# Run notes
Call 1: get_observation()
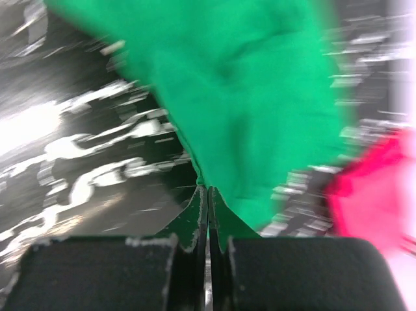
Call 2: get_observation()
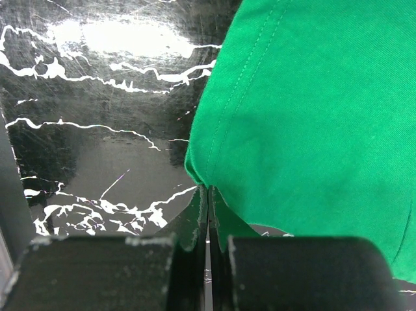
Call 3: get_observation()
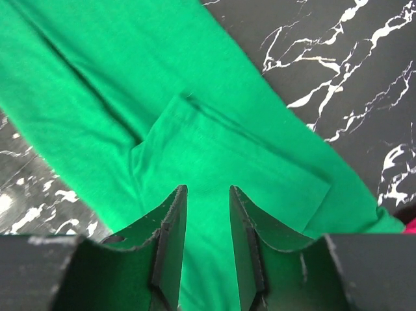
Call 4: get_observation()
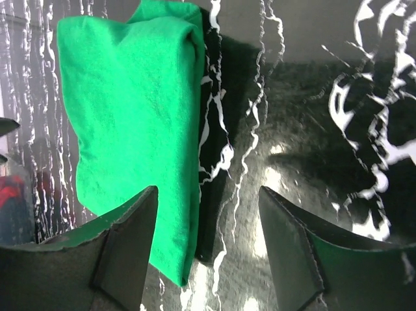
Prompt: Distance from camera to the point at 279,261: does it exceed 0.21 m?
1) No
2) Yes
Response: 1) No

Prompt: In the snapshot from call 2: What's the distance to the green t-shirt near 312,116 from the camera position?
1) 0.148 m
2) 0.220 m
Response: 1) 0.148 m

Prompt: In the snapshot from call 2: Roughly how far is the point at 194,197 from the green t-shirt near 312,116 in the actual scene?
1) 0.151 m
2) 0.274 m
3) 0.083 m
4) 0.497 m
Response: 3) 0.083 m

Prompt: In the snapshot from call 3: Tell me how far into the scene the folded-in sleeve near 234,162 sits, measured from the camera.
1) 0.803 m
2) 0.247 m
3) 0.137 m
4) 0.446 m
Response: 2) 0.247 m

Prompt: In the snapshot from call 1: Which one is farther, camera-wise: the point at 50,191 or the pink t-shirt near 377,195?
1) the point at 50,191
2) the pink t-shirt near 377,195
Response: 2) the pink t-shirt near 377,195

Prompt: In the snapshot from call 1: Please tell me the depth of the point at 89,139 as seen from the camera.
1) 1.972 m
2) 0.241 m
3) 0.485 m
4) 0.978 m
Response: 2) 0.241 m

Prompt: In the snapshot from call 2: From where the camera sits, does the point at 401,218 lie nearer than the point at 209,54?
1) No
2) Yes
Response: 1) No

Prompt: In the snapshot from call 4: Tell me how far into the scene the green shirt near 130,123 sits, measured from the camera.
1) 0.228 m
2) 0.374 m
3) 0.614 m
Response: 1) 0.228 m

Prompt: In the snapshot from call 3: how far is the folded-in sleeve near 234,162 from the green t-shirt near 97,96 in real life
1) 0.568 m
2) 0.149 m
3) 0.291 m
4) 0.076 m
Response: 2) 0.149 m

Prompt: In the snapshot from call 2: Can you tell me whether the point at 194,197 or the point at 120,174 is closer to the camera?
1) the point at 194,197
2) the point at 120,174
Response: 1) the point at 194,197

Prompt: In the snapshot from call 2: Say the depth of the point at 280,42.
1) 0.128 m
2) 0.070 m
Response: 1) 0.128 m

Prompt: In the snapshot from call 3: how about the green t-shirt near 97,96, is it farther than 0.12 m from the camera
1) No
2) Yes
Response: 2) Yes

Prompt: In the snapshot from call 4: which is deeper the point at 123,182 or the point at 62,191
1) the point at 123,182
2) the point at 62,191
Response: 2) the point at 62,191

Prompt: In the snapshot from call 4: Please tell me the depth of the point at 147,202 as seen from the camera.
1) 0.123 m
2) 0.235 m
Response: 1) 0.123 m

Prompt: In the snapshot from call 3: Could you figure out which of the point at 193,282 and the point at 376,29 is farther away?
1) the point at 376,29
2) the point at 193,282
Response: 2) the point at 193,282

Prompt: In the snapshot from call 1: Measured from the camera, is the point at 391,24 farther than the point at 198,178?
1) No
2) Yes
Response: 2) Yes

